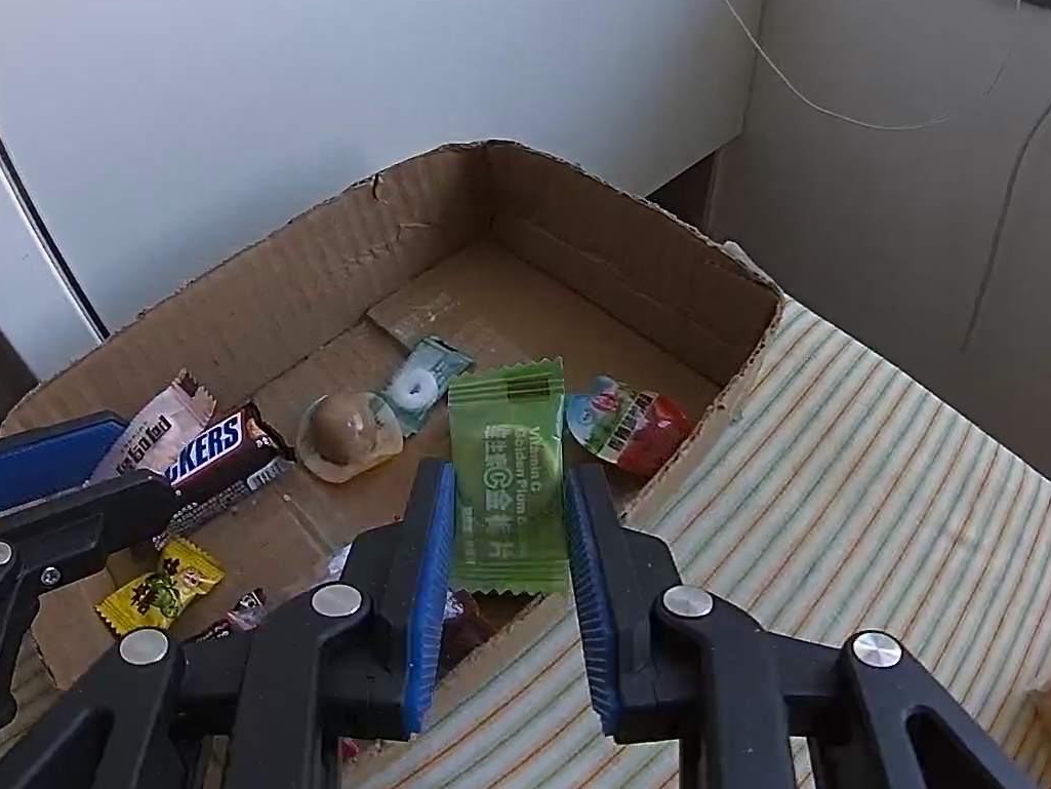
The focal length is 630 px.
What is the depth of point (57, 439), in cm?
13.3
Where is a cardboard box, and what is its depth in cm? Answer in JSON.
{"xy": [601, 246], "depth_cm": 27.5}
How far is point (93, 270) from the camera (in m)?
0.25
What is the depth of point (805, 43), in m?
0.52
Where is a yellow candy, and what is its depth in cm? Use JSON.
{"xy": [159, 585], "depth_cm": 18.6}
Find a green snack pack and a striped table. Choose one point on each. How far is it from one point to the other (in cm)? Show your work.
Green snack pack: pixel (507, 463), depth ≈ 12.4 cm
Striped table: pixel (908, 494), depth ≈ 21.4 cm
Gap across the image ≈ 17.2 cm
Depth gap = 21.4 - 12.4 = 9.0 cm
Distance = √(gap across the image² + depth gap²) = √(17.2² + 9.0²) = 19.4 cm
